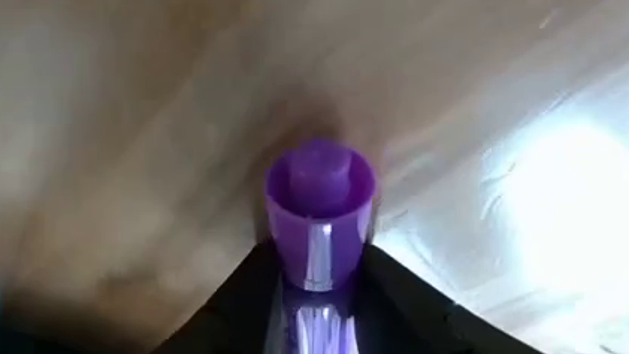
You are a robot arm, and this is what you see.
Distance of pixel (x=147, y=130) from the lens? Give it in inches. Digits only.
3.2
what's the real distance the purple marker seen at (x=318, y=232) to pixel (x=583, y=247)
Give it in inches. Digits only.
2.3
depth from camera for pixel (x=617, y=75)
Give it in inches. Digits only.
3.0
Distance of the purple marker seen at (x=318, y=232) from the lens? Give it in inches. Digits only.
3.4
In terms of depth, which comes first from the camera: pixel (x=583, y=247) or pixel (x=9, y=91)?
pixel (x=9, y=91)
I'd like the distance from the camera to pixel (x=51, y=145). Give it in inches. Digits only.
3.2
What's the range from the camera to pixel (x=607, y=335)? Give it in inches. Digits only.
5.1
